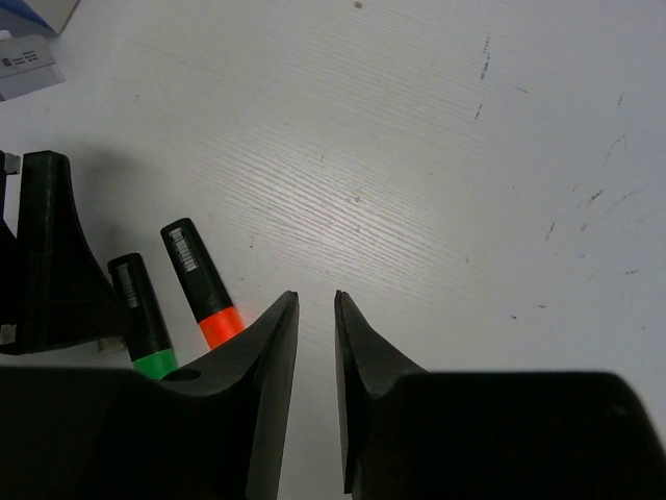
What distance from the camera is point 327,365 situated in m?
0.287

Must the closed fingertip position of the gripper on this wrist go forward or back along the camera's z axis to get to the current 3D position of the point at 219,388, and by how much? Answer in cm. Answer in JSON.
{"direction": "back", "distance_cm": 8.5}

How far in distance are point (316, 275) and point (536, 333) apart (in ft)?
0.529

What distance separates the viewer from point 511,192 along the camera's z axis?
0.985 ft

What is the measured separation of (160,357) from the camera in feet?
0.904

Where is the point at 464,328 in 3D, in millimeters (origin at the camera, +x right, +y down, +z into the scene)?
(93, 51, 288)

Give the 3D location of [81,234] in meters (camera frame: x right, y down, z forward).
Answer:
(-0.140, -0.012, 0.225)

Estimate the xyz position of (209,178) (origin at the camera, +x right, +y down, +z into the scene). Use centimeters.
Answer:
(-9.3, -5.8, 30.5)

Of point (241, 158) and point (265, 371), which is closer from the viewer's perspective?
point (265, 371)

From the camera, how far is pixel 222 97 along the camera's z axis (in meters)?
0.313

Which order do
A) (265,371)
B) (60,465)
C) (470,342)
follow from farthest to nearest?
(470,342), (265,371), (60,465)

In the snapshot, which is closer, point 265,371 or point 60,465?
point 60,465

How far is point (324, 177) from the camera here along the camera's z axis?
303mm

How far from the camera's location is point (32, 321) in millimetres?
196

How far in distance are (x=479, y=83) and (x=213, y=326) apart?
267mm

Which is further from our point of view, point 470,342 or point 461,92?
point 461,92

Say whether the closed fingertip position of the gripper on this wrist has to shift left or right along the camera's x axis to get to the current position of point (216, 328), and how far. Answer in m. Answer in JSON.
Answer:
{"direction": "left", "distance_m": 0.072}

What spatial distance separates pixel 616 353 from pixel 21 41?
0.412 metres

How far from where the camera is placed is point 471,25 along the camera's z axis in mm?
318

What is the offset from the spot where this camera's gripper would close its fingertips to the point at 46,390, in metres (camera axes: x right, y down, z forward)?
(-0.017, -0.006, -0.116)

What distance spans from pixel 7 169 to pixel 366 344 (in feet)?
0.654

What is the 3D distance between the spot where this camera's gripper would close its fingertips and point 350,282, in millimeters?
145

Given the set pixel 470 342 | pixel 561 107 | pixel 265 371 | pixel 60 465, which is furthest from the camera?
pixel 561 107

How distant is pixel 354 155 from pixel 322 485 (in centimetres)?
23.5

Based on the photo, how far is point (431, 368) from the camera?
285 mm

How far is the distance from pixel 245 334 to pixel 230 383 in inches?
1.35

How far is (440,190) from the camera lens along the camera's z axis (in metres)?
0.301
